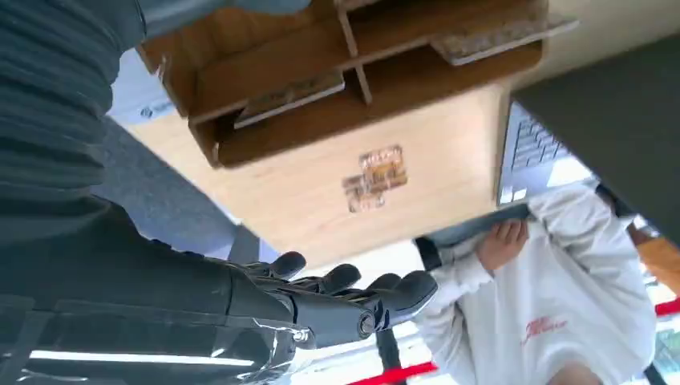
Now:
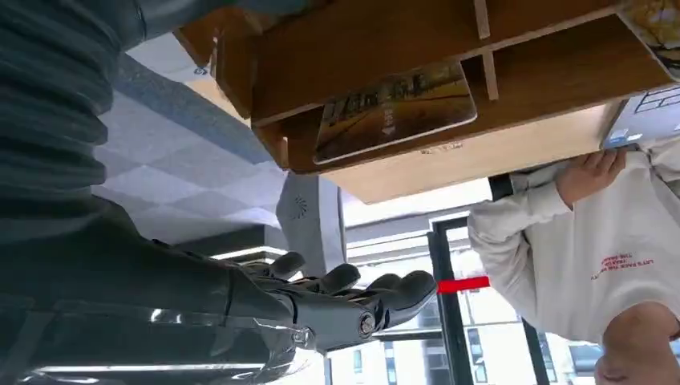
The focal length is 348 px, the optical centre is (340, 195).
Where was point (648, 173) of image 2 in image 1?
[547, 241]
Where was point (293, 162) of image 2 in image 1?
[223, 161]
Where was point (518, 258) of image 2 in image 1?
[454, 331]
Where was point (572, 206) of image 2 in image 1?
[494, 274]
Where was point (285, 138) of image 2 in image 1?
[216, 144]
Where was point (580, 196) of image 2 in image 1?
[499, 265]
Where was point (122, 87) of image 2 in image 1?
hidden
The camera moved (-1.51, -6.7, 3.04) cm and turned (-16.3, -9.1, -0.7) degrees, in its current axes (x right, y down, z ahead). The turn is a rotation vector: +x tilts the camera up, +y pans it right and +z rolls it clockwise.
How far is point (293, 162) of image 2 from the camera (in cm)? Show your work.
In image 1: (223, 161)
Lens distortion: small
With the camera's turn undone = (223, 161) rotated by (16.3, 9.1, 0.7) degrees = (277, 58)
Parallax in y = 58 - 162 = -104 px
Pixels from centre = 58 - 195 = -137 px
Depth = (focal length * move down - pixels from centre * move ahead) / parallax = (348 * (-6.7) - (-137) * 3.04) / (-104) = (-2331.6 - (-416.48)) / (-104) = -1915.12 / (-104) = 18.4 cm
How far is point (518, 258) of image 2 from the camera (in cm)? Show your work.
In image 1: (454, 331)
Lens distortion: small
With the camera's turn undone = (454, 331) rotated by (16.3, 9.1, 0.7) degrees = (508, 232)
Parallax in y = 232 - 258 = -26 px
Pixels from centre = 232 - 195 = 37 px
Depth = (focal length * move down - pixels from centre * move ahead) / parallax = (348 * (-6.7) - 37 * 3.04) / (-26) = (-2331.6 - 112.48) / (-26) = -2444.08 / (-26) = 94.0 cm
